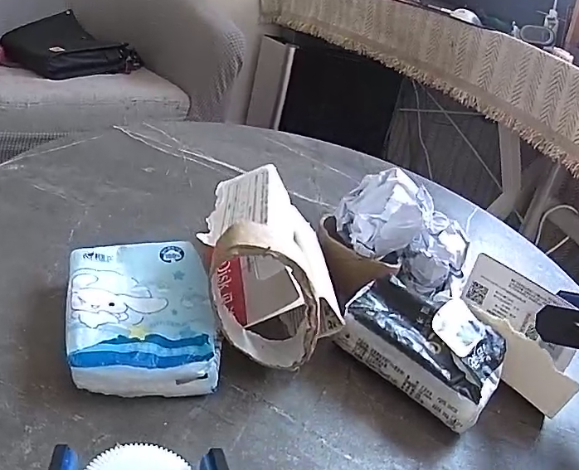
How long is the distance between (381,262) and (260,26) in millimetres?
1673

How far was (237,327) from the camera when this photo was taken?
0.638 feet

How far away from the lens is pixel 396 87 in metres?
1.789

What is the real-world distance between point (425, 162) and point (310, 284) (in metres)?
1.699

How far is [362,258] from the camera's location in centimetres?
26.6

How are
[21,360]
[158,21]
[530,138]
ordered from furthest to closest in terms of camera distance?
[158,21], [530,138], [21,360]

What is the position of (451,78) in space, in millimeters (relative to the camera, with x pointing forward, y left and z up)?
(1105, -390, 365)

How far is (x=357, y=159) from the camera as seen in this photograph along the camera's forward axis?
0.491 metres

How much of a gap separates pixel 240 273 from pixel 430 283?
0.395ft

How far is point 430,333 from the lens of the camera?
0.217 m

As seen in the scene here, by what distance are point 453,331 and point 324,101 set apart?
1558 mm

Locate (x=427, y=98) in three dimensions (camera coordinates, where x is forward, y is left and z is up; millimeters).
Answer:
(1747, -514, 494)

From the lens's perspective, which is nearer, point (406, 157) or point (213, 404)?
point (213, 404)

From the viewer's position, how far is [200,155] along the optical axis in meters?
0.389

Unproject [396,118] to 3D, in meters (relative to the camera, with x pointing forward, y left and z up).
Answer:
(1.876, -0.421, 0.444)

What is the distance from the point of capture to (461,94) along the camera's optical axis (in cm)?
108.2

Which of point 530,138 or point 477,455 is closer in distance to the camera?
point 477,455

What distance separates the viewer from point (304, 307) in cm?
20.9

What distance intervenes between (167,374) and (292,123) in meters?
1.583

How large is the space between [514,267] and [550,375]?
0.178 meters

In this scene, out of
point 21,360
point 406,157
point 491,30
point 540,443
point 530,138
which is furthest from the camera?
point 406,157

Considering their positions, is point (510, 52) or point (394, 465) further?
point (510, 52)

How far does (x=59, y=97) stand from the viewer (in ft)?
3.184
